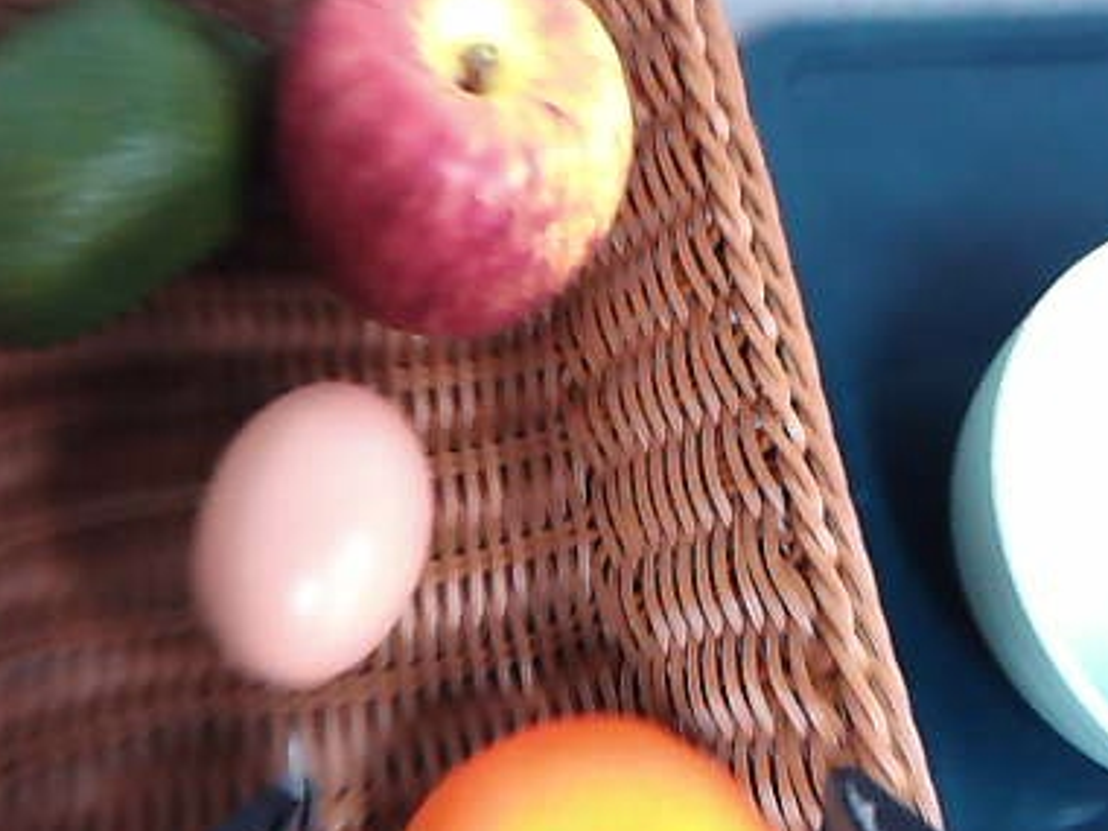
Input: Judging by the image, how wide do you think the egg is?
Output: 1.7 inches
